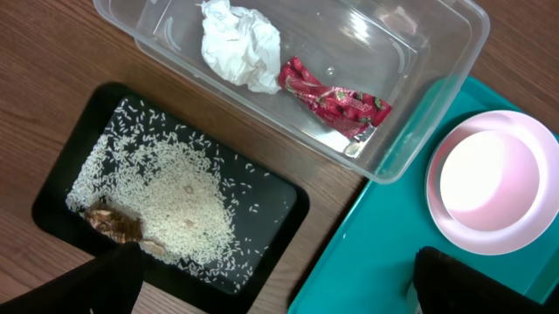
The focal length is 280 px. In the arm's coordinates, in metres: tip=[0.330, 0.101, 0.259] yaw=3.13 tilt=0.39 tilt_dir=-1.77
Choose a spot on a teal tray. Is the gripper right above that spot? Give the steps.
Teal tray: pixel (358, 283)
Spot straight below the gripper: (263, 168)
Error right in the image ≈ 0.129 m
Error up in the image ≈ -0.154 m
Image right, in the arm's axes = (cos(yaw), sin(yaw)) = (cos(3.13), sin(3.13)) = (-1.000, 0.012)
Image up, in the arm's axes = (-sin(yaw), cos(yaw)) = (-0.012, -1.000)
Move = error right · image right + error up · image up = 0.129 · (-1.000, 0.012) + (-0.154) · (-0.012, -1.000) = (-0.127, 0.156) m
Goal = tip + move = (0.330, 0.101) + (-0.127, 0.156) = (0.203, 0.257) m
Length of the move = √((-0.127)² + 0.156²) = 0.201 m
Lined up (within 0.02 m)? 0.201 ≥ 0.02, so no
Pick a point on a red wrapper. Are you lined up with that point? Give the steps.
Red wrapper: pixel (352, 110)
Spot straight below the gripper: (263, 168)
Error right in the image ≈ 0.094 m
Error up in the image ≈ 0.070 m
Image right, in the arm's axes = (cos(yaw), sin(yaw)) = (cos(3.13), sin(3.13)) = (-1.000, 0.012)
Image up, in the arm's axes = (-sin(yaw), cos(yaw)) = (-0.012, -1.000)
Move = error right · image right + error up · image up = 0.094 · (-1.000, 0.012) + 0.070 · (-0.012, -1.000) = (-0.095, -0.069) m
Goal = tip + move = (0.330, 0.101) + (-0.095, -0.069) = (0.235, 0.032) m
Length of the move = √((-0.095)² + (-0.069)²) = 0.117 m
Lined up (within 0.02 m)? 0.117 ≥ 0.02, so no
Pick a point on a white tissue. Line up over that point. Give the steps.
White tissue: pixel (241, 35)
Spot straight below the gripper: (263, 168)
Error right in the image ≈ -0.026 m
Error up in the image ≈ 0.150 m
Image right, in the arm's axes = (cos(yaw), sin(yaw)) = (cos(3.13), sin(3.13)) = (-1.000, 0.012)
Image up, in the arm's axes = (-sin(yaw), cos(yaw)) = (-0.012, -1.000)
Move = error right · image right + error up · image up = -0.026 · (-1.000, 0.012) + 0.150 · (-0.012, -1.000) = (0.024, -0.150) m
Goal = tip + move = (0.330, 0.101) + (0.024, -0.150) = (0.354, -0.049) m
Length of the move = √(0.024² + (-0.150)²) = 0.152 m
Lined up already (within 0.02 m)? 0.152 ≥ 0.02, so no
